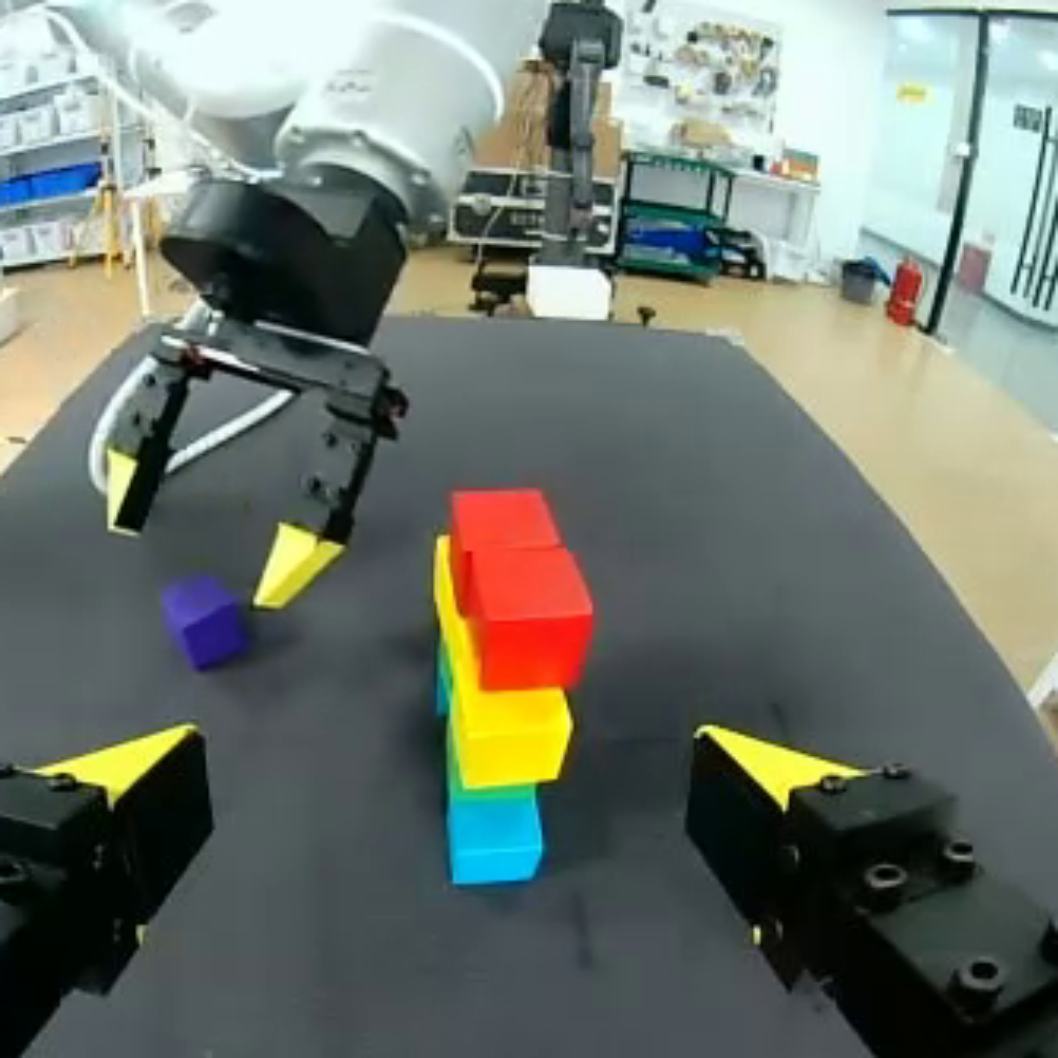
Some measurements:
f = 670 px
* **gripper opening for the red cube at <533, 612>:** 3.2 centimetres
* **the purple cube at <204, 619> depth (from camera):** 28.7 centimetres
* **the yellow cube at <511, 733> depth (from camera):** 18.2 centimetres
